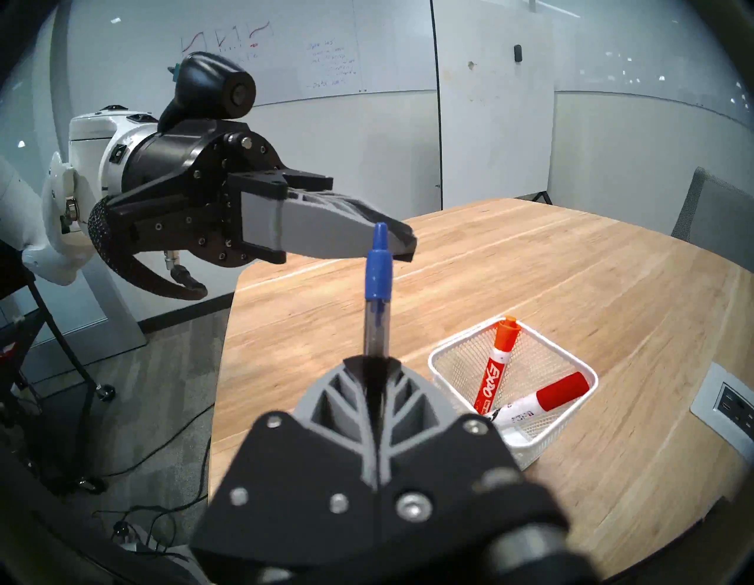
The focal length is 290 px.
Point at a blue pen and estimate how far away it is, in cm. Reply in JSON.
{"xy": [377, 295], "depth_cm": 11.2}
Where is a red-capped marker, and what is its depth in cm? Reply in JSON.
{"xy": [550, 397], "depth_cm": 19.5}
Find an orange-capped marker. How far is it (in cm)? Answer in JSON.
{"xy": [499, 360], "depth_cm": 23.9}
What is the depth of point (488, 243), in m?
0.661
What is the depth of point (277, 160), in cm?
17.0
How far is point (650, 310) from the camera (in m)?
0.382
